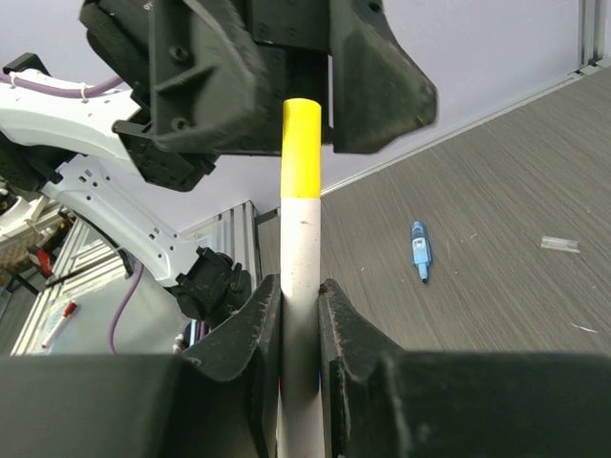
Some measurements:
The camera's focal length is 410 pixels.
* **range to the white pen @ column 301, row 259:** 4.8 in
* **point column 549, row 332-to-point column 333, row 228 depth gap:** 10.9 in
* **straight-line distance point column 549, row 332 to the white pen @ column 301, row 259:** 17.3 in
* **farther of point column 521, row 55 and point column 199, row 359:** point column 521, row 55
* **measured depth of point column 191, row 69:** 6.5 in
* **sensor-to-yellow pen cap @ column 301, row 147 distance:** 4.9 in
* **point column 101, row 251 z-depth:** 40.5 in
* **lens-to-point column 403, row 168 distance:** 30.1 in
